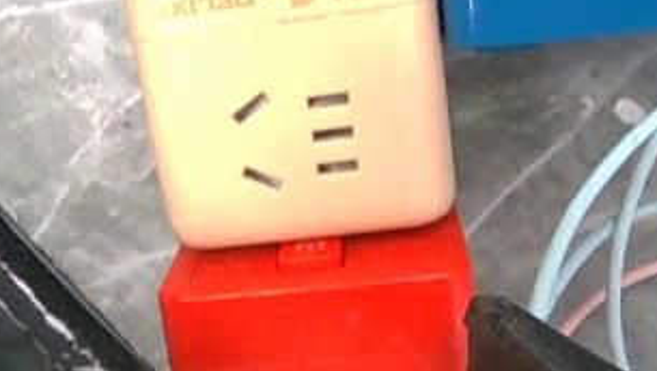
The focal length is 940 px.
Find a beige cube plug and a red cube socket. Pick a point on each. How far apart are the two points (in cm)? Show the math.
Beige cube plug: pixel (283, 16), depth ≈ 16.7 cm
Red cube socket: pixel (315, 326), depth ≈ 17.3 cm
Offset across the image ≈ 5.6 cm
Depth offset = 17.3 − 16.7 = 0.6 cm
Distance = √(offset across the image² + depth offset²) = √(5.6² + 0.6²) = 5.6 cm
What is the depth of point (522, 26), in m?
0.163
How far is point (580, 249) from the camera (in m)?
0.223
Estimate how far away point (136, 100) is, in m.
0.236
